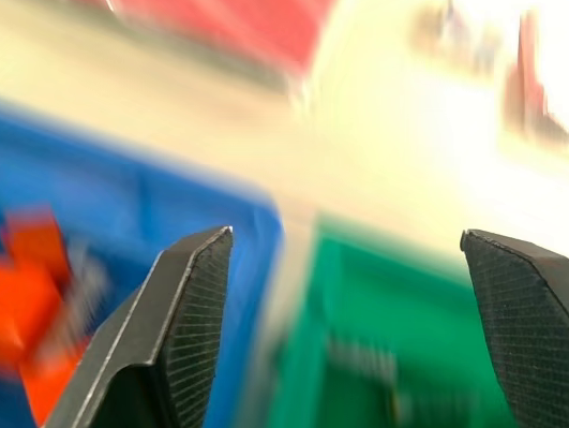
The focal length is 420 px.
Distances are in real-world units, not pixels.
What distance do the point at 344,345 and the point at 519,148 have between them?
9.42 inches

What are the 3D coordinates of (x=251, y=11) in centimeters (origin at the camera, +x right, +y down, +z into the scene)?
(-2.6, -16.0, 33.1)

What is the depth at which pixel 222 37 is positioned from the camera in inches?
12.17

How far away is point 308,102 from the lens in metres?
0.301

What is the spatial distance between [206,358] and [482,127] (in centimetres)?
32.5

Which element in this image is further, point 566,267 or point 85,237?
point 85,237

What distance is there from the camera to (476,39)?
0.389m

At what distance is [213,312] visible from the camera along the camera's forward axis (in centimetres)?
7.8

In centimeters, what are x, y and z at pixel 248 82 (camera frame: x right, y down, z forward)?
(-2.5, -9.3, 29.6)

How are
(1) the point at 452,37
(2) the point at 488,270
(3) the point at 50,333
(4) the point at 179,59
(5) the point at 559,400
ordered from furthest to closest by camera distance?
(1) the point at 452,37 → (4) the point at 179,59 → (3) the point at 50,333 → (2) the point at 488,270 → (5) the point at 559,400

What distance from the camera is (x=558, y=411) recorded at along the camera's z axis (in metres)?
0.064

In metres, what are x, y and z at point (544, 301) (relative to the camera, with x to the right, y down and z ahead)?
(0.042, 0.014, 0.068)

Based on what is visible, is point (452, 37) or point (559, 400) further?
point (452, 37)

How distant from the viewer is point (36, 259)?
0.181 meters

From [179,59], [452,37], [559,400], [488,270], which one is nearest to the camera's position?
[559,400]

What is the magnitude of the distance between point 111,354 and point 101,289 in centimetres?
14.2

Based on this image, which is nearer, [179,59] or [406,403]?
[406,403]

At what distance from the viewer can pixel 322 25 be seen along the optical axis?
1.161 ft

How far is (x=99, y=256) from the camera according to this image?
0.634 ft

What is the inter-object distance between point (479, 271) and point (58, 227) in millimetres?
176

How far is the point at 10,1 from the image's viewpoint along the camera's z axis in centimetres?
28.4

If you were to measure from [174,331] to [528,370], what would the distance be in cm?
6.0
